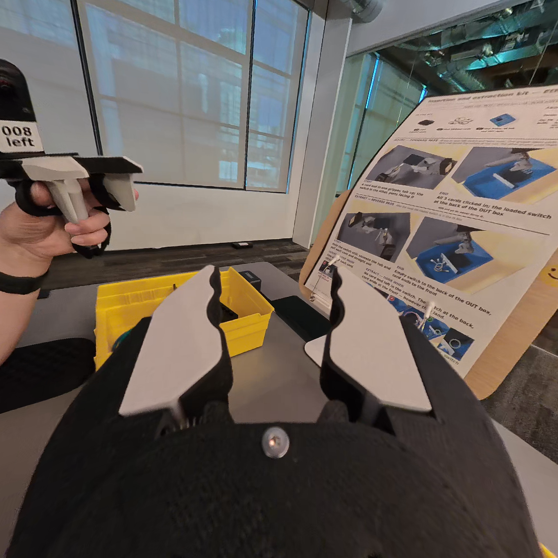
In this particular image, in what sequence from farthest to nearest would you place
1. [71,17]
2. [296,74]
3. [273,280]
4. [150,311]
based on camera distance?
[296,74], [71,17], [273,280], [150,311]

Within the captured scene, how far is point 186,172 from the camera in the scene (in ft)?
8.923

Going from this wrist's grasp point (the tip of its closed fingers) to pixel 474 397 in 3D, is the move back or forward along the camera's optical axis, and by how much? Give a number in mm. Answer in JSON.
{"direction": "back", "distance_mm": 82}

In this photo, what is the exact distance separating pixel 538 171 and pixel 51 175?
51.2cm

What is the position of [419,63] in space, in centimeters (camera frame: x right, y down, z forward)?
(229.0, -351.5, 382.4)

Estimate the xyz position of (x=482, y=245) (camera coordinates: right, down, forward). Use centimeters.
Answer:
(25.5, -4.2, 29.2)

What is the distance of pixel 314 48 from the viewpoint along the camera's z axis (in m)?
2.907

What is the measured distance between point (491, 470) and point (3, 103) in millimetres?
423

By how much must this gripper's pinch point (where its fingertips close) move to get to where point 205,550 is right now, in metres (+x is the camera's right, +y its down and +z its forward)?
(-0.010, 0.050, -0.108)

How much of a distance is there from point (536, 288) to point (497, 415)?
1.569 m

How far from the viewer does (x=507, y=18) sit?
229.1 centimetres

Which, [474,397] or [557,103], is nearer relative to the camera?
[474,397]

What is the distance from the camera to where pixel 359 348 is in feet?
0.252

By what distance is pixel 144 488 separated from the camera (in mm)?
44

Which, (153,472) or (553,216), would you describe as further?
(553,216)

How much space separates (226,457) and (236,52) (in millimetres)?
3560

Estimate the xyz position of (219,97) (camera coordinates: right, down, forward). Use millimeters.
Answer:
(-662, -2034, 2620)

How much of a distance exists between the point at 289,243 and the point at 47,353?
3.563 meters

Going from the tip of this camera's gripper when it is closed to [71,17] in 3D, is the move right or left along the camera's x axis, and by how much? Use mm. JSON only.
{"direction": "left", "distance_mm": 1624}

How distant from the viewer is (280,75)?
288.7cm

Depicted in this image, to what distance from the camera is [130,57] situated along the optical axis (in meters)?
2.111

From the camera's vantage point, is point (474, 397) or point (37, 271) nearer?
point (474, 397)

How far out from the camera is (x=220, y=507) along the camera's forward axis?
0.042 metres

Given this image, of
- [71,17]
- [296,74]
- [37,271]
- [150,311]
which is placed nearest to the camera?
[37,271]

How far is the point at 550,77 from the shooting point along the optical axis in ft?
13.382

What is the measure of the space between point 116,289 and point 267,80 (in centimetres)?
337.8

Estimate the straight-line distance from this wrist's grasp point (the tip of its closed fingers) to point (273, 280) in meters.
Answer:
0.669
